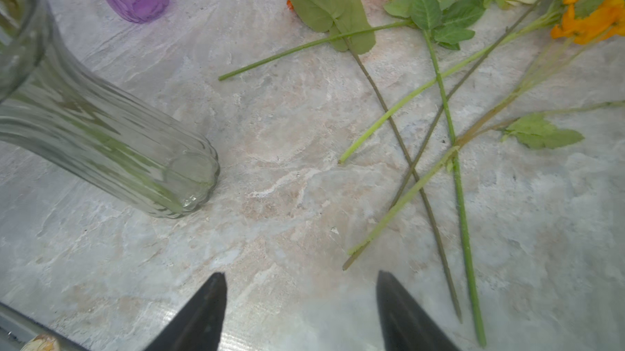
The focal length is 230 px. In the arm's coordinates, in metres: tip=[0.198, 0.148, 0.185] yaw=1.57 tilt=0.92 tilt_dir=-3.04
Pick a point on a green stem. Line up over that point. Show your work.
Green stem: pixel (401, 23)
Going straight down, the gripper lands at: (327, 277)
Error right in the picture ≈ 0.128 m
Error up in the picture ≈ 0.338 m
Picture right, in the arm's axes = (cos(yaw), sin(yaw)) = (cos(1.57), sin(1.57)) = (0.001, 1.000)
Picture up, in the arm's axes = (-sin(yaw), cos(yaw)) = (-1.000, 0.001)
Move = error right × picture right + error up × picture up = 0.128 × (0.001, 1.000) + 0.338 × (-1.000, 0.001) = (-0.338, 0.128) m
Target = tip + move = (0.198, 0.148) + (-0.338, 0.128) = (-0.140, 0.276) m
Length of the move = √((-0.338)² + 0.128²) = 0.361 m
Lined up before the move (within 0.02 m)? 0.361 ≥ 0.02, so no
